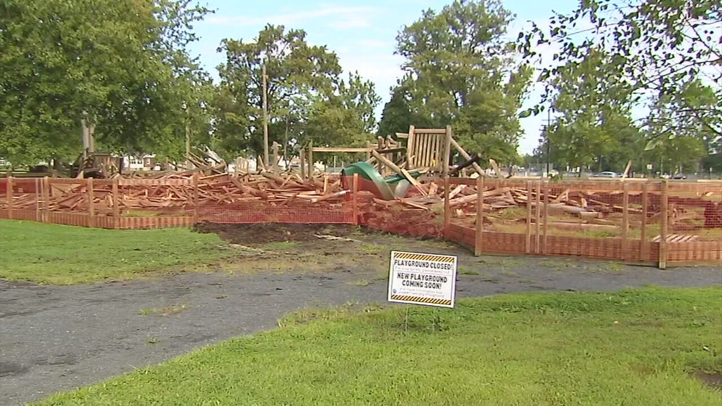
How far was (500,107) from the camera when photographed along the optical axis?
50688 mm

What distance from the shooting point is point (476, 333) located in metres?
6.32

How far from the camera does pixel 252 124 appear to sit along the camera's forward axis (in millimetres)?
48531

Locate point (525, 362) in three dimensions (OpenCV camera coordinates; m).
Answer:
(1.39, 1.35, 5.30)

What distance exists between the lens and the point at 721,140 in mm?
4523

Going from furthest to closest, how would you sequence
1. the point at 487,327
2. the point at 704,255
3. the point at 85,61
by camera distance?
the point at 85,61
the point at 704,255
the point at 487,327

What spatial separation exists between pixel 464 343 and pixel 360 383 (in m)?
1.51

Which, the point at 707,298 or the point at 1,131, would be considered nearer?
the point at 707,298

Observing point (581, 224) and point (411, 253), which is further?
point (581, 224)

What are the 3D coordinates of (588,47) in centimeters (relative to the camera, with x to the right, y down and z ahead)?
(166, -114, 459)

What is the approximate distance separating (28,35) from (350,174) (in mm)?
14535

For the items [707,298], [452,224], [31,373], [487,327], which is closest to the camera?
[31,373]

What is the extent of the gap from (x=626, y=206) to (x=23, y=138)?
21.8 meters

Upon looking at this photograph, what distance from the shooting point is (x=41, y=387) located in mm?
5070

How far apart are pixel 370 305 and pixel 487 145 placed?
145 ft

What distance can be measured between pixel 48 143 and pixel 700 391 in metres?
25.5

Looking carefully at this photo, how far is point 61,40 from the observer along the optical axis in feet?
79.4

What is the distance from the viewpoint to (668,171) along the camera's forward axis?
809 centimetres

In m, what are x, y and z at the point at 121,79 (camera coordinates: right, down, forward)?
(-9.88, -5.08, 25.84)

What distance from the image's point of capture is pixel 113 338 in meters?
6.56

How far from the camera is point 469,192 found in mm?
16281

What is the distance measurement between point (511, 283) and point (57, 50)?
2123cm

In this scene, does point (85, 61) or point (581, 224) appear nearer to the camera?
point (581, 224)
